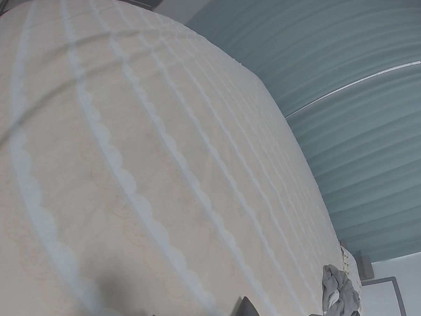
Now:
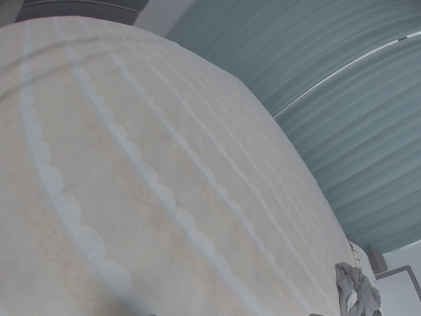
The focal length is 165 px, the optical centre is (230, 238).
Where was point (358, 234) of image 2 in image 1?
[350, 241]
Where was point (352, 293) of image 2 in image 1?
[335, 292]
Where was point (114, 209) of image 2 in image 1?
[174, 209]
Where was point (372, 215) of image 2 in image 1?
[366, 224]
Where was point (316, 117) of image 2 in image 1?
[326, 124]
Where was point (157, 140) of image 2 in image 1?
[198, 152]
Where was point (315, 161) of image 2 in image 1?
[319, 166]
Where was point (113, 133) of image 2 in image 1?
[167, 144]
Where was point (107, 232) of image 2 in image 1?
[171, 227]
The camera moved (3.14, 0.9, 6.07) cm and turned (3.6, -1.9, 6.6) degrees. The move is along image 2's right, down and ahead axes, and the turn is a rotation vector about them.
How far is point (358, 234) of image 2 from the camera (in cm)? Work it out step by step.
In image 1: (350, 241)
Lens distortion: too large to triangulate
Estimated depth: about 142.7 cm
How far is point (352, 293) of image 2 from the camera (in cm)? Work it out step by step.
In image 1: (335, 292)
Lens distortion: too large to triangulate
Estimated depth: about 42.2 cm
